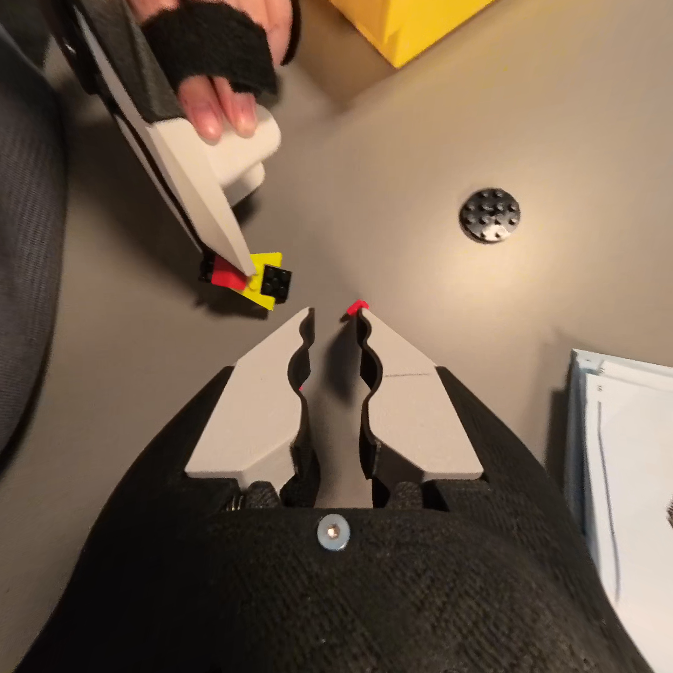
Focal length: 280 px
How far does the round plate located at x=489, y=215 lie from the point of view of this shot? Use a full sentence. The round plate located at x=489, y=215 has a depth from the camera of 16.2 centimeters.
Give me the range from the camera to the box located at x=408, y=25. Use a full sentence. Along the camera's viewing axis, the box located at x=408, y=25 is 15.5 centimeters out.
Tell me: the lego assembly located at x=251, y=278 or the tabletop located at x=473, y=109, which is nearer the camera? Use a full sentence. Comparing the lego assembly located at x=251, y=278 with the tabletop located at x=473, y=109, the nearer to the camera is the lego assembly.
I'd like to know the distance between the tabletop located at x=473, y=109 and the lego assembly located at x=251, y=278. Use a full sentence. The segment joining the tabletop located at x=473, y=109 and the lego assembly located at x=251, y=278 has a length of 17.2 centimeters.
